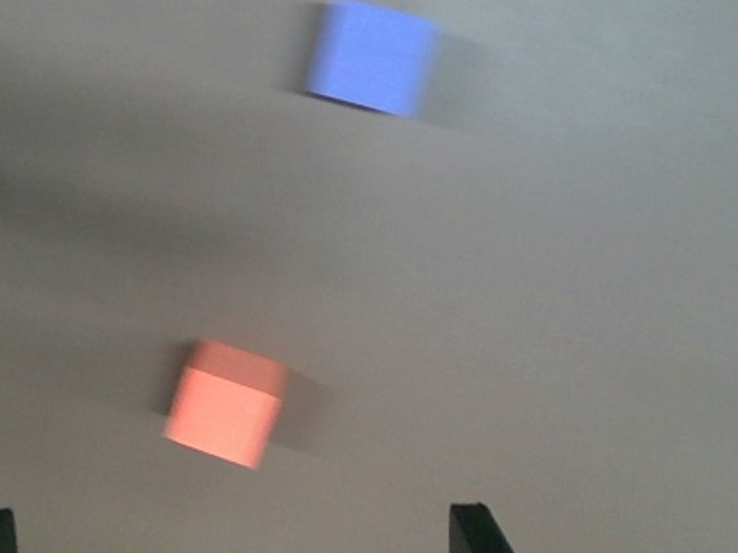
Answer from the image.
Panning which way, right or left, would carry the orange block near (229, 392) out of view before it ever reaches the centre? right
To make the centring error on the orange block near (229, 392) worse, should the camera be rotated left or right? right
